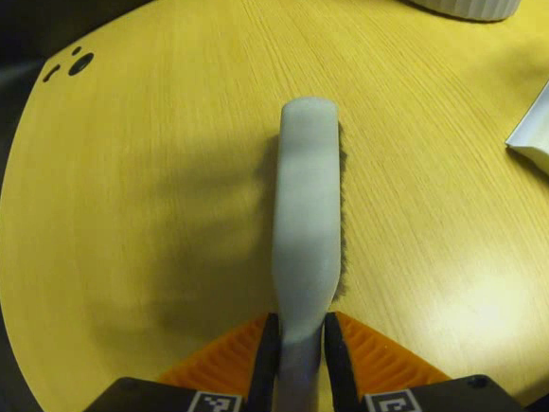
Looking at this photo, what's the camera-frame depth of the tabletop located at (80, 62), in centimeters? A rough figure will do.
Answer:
Roughly 38 cm.
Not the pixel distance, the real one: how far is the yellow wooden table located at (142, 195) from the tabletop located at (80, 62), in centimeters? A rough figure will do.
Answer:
Roughly 36 cm.
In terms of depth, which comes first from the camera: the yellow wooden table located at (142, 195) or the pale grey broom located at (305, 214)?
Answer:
The pale grey broom.
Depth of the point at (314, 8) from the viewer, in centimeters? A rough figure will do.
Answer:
Roughly 30 cm.
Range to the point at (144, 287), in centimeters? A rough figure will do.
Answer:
Roughly 23 cm.
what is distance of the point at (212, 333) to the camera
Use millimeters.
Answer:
Roughly 205 mm.
